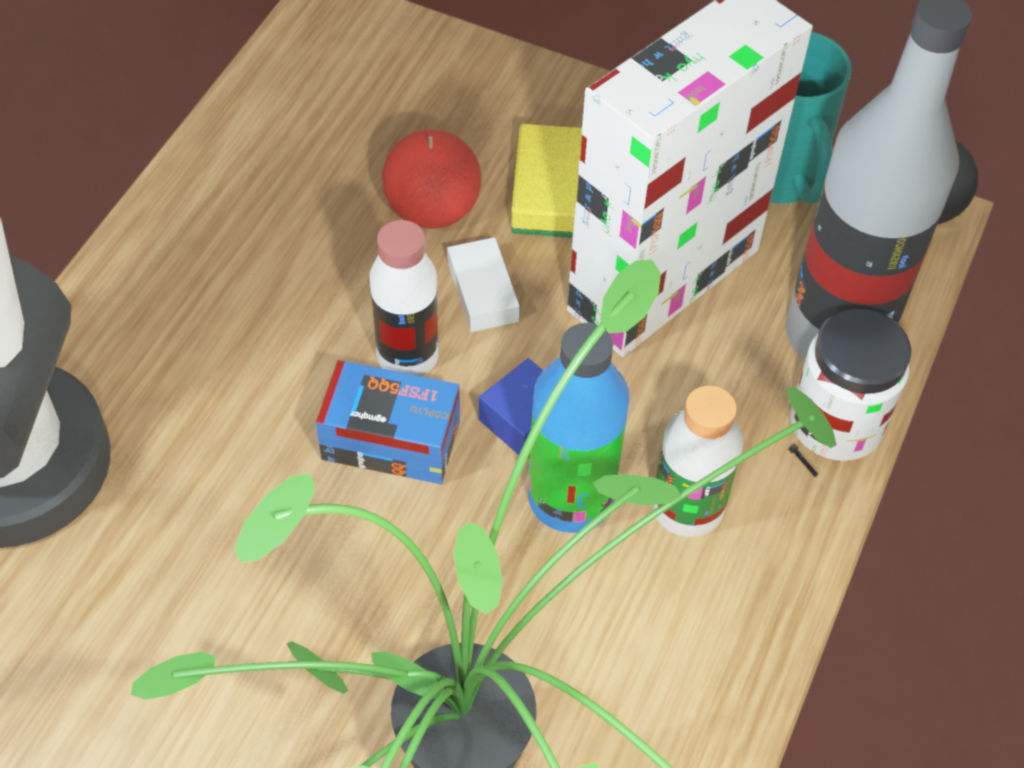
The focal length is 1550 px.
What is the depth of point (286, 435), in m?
1.053
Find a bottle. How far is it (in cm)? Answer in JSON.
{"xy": [577, 433], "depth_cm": 91.6}
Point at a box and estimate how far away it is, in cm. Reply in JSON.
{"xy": [389, 421], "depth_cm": 100.4}
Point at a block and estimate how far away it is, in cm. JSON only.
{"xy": [483, 285], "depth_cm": 110.5}
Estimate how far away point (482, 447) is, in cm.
105.1
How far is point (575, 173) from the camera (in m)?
1.155
